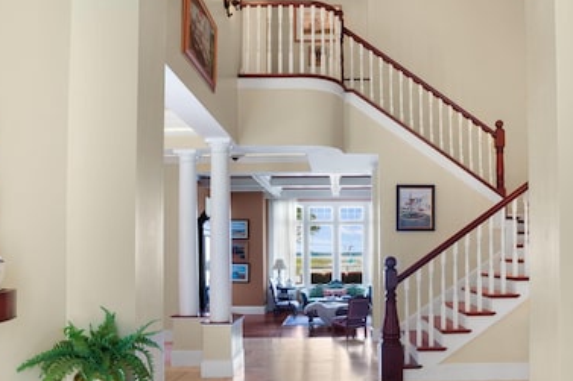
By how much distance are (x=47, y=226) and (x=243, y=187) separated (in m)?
9.71

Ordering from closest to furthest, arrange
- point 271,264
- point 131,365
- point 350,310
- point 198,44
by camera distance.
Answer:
point 131,365, point 198,44, point 350,310, point 271,264

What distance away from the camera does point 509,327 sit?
5272 millimetres

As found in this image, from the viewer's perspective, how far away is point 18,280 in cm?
217

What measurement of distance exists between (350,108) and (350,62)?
1.16 metres

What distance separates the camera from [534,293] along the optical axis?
97.5 inches

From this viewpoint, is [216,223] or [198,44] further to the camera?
[216,223]

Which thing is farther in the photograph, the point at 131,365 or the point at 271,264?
the point at 271,264

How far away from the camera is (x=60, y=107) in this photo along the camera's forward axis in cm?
246

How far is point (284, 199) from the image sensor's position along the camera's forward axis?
45.6ft

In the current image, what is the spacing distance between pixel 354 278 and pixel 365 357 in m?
7.06

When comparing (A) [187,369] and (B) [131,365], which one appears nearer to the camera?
(B) [131,365]

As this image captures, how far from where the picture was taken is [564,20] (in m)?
2.33

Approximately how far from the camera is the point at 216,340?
577 centimetres

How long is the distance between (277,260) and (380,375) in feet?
25.5

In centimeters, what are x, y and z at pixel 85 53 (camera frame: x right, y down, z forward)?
(-92, -63, 256)

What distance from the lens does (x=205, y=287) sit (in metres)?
11.2

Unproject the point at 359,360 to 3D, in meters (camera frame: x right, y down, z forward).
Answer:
(0.96, 2.24, 6.44)

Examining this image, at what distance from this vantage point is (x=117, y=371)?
83.1 inches

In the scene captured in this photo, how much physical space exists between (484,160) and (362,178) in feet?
12.6

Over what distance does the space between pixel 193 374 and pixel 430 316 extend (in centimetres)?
284

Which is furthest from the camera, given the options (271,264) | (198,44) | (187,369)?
(271,264)

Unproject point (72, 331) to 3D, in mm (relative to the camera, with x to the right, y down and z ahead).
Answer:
(-863, 579, 2128)
